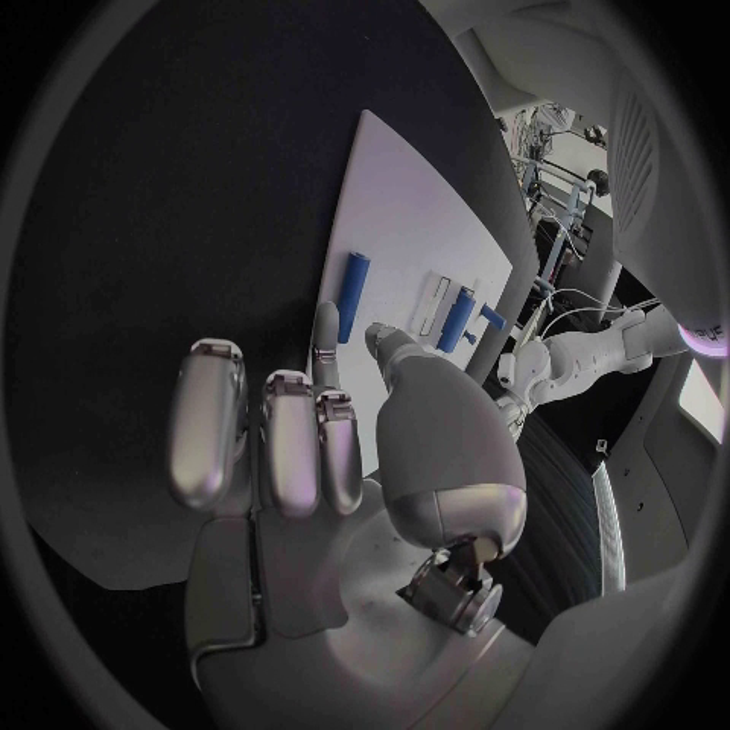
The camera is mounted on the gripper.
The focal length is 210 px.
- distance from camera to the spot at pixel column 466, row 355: 0.36 m
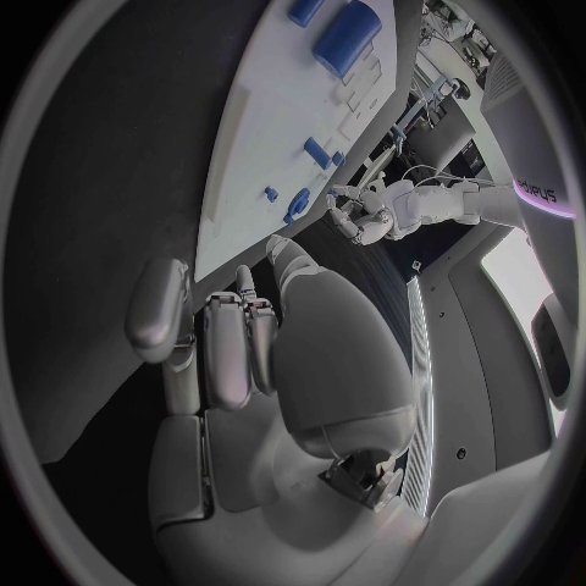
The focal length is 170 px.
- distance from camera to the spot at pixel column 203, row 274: 0.22 m
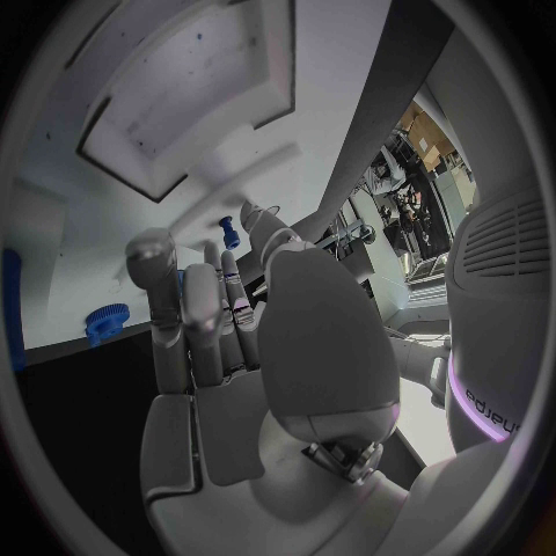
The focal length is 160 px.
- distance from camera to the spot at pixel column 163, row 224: 0.09 m
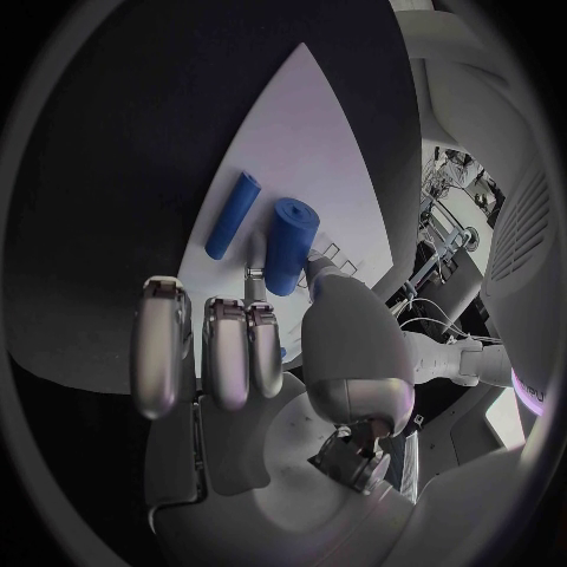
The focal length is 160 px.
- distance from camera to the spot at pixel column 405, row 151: 0.13 m
